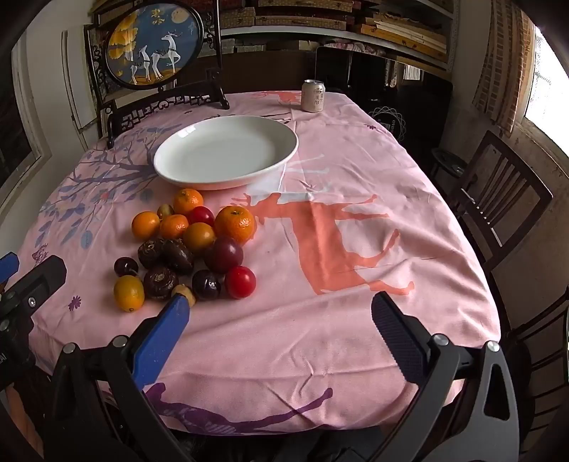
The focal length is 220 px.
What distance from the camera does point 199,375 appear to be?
148 mm

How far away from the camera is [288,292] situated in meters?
0.21

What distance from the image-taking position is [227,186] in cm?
28.8

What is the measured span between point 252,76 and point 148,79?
783mm

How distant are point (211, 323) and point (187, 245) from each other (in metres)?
0.09

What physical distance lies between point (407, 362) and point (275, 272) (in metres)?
0.17

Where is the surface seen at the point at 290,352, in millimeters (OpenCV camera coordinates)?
(7, 102, 166)

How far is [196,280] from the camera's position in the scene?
0.636 feet

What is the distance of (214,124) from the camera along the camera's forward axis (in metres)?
0.42

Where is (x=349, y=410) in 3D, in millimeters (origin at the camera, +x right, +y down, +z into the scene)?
(57, 150, 132)

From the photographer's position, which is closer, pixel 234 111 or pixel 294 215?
pixel 294 215

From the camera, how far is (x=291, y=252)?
0.24 meters

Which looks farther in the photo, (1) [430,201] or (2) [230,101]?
(2) [230,101]

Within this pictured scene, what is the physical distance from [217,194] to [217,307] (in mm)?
171

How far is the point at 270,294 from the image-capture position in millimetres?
211

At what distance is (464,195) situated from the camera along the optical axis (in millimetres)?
605

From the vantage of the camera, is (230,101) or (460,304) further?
(230,101)

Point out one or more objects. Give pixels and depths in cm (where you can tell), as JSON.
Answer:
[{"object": "framed round deer screen", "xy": [157, 46]}, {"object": "empty white plate", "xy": [225, 153], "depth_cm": 37.3}, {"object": "drink can", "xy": [314, 96], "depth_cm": 50.6}, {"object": "tablecloth", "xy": [356, 249], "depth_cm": 24.6}]
